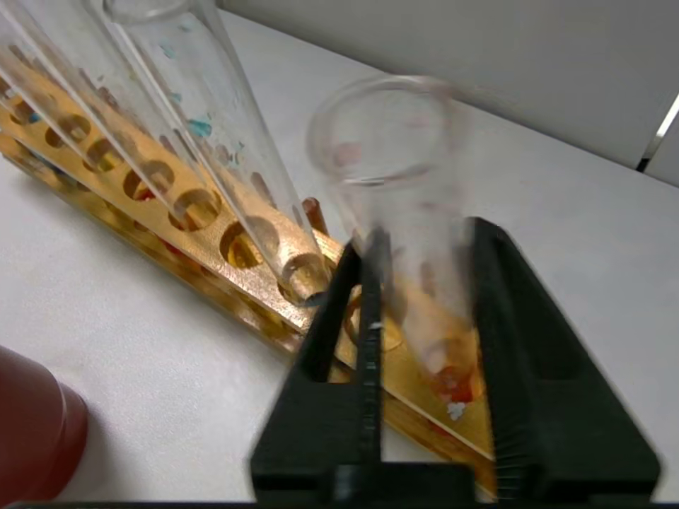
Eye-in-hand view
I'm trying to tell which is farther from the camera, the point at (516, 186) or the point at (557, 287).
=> The point at (516, 186).
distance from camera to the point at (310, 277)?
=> The camera is 16.3 cm from the point at (310, 277).
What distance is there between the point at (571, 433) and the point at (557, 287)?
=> Around 19.0 cm.
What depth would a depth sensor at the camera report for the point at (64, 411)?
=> I'd estimate 22.3 cm.
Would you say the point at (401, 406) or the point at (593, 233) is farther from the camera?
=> Looks like the point at (593, 233).
